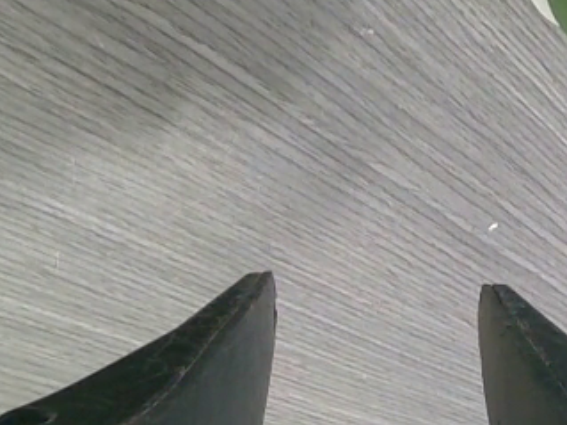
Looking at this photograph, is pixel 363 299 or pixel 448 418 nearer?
pixel 363 299

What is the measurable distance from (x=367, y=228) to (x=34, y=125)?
4.04 inches

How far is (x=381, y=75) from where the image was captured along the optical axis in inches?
7.89

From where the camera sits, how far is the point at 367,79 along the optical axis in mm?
199

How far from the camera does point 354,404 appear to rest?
0.264 meters

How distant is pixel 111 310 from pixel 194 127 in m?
0.059

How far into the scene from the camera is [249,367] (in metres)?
0.123

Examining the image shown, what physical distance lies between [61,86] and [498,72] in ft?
0.420

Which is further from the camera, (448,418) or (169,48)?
(448,418)

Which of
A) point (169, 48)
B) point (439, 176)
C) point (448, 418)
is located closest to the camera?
point (169, 48)

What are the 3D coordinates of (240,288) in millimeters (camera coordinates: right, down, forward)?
(-8, 15, 136)

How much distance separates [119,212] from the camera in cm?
19.3

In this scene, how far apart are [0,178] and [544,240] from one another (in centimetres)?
18.8

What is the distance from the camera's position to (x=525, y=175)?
0.787 ft

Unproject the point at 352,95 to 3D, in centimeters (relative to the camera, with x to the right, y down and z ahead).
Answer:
(2.0, -3.4, 20.0)

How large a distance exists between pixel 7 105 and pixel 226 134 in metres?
0.053

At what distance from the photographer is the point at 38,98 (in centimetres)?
17.2

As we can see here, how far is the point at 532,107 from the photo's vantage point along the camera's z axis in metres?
0.226

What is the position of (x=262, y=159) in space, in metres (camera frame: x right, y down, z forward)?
(-0.005, -0.015, 0.200)

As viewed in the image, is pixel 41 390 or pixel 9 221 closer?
pixel 9 221

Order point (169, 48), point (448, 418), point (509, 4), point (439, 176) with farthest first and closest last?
point (448, 418) > point (439, 176) > point (509, 4) > point (169, 48)

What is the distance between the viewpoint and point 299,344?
0.782 feet

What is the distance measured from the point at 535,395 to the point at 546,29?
0.159 m
